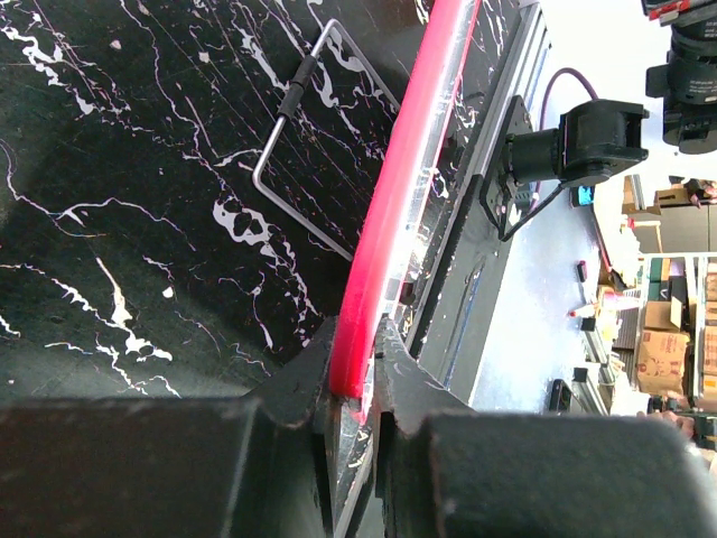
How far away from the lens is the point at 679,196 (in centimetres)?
369.7

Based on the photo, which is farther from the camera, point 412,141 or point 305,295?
point 305,295

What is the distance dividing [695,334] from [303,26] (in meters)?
4.071

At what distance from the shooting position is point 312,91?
0.314 metres

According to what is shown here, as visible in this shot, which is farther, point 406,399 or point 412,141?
point 412,141

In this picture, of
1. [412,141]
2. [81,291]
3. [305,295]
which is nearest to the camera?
[412,141]

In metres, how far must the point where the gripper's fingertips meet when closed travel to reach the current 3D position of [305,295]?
0.164

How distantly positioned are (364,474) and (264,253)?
0.211 meters

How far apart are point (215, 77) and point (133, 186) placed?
0.085 meters

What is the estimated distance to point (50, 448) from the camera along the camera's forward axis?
0.104 ft

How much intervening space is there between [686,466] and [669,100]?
17.76 inches

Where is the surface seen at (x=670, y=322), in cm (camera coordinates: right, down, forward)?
(240.6, 38.0, 334.9)

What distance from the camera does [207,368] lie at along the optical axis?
25.1 centimetres

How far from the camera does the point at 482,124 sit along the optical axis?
21.05 inches

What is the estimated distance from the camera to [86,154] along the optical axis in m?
0.204

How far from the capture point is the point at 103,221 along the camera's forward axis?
0.685 ft

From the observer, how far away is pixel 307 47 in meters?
0.311

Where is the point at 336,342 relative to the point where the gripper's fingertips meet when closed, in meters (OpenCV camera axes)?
(-0.004, -0.002, -0.041)

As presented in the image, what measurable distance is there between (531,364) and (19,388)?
2.046 ft

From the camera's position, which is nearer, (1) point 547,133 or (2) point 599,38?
(1) point 547,133

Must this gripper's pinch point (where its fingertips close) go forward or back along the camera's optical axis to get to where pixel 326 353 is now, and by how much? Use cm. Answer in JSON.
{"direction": "back", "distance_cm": 3.5}

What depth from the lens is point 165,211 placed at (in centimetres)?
23.2

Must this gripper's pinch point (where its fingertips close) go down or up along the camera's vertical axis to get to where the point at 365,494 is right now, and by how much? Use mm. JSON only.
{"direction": "down", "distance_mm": 165}

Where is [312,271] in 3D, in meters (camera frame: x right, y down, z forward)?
(-0.035, -0.001, 0.315)

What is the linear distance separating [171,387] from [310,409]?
0.183m

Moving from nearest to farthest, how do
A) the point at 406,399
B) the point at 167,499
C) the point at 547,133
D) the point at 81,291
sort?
1. the point at 167,499
2. the point at 406,399
3. the point at 81,291
4. the point at 547,133

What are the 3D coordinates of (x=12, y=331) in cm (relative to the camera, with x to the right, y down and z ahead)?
(-14.6, 2.4, 18.2)
